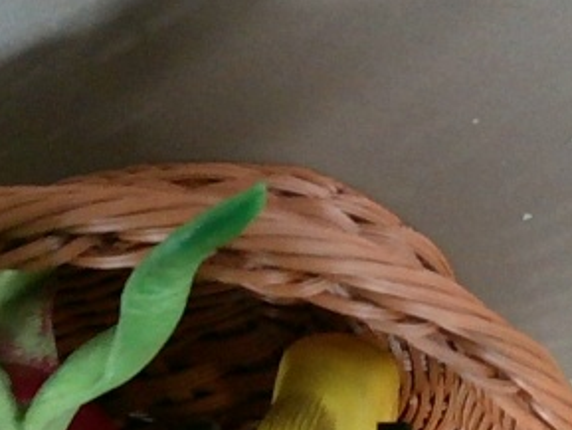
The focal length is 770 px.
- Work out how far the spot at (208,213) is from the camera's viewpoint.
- From where the picture was taken, the spot at (208,213) is about 12 centimeters away.
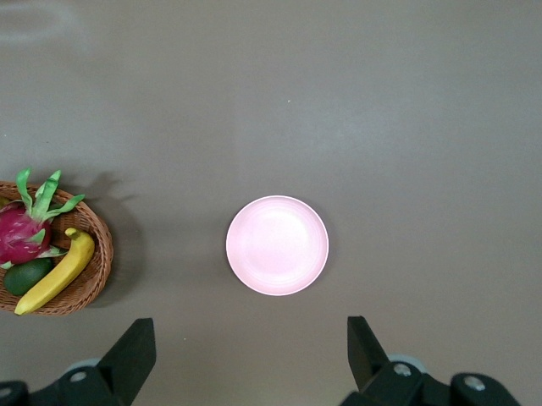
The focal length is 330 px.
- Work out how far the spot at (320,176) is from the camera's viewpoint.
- From where the picture was taken, the spot at (320,176) is about 64 centimeters away.
